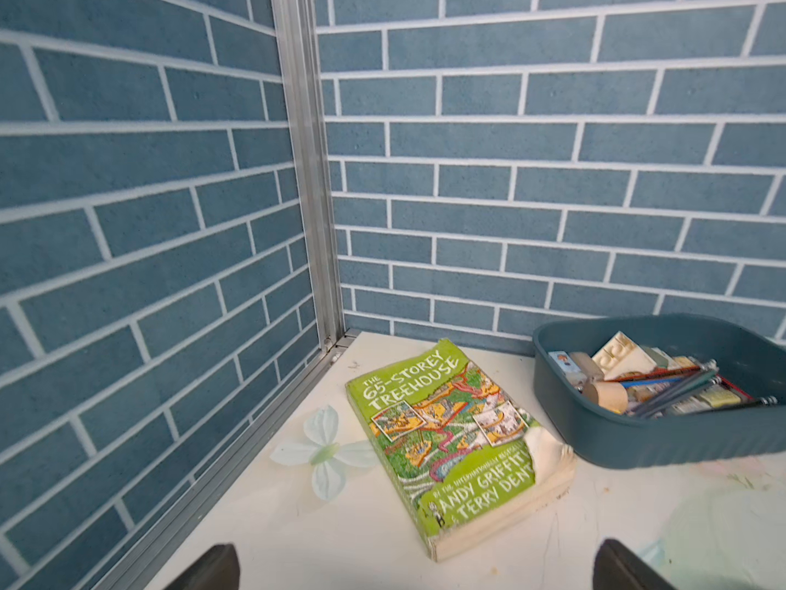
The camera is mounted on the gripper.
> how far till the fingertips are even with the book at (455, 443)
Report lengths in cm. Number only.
18.1
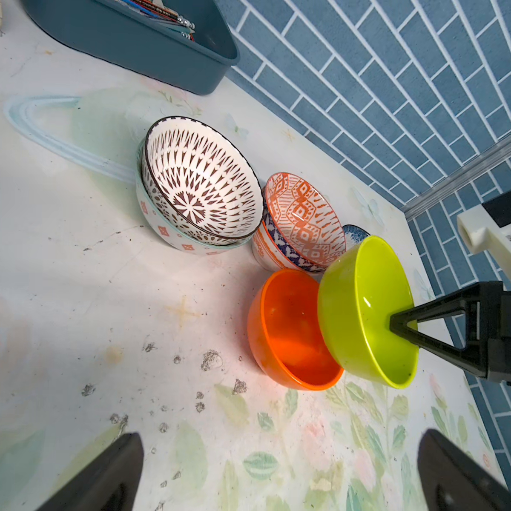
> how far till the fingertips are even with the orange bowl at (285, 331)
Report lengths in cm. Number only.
17.5
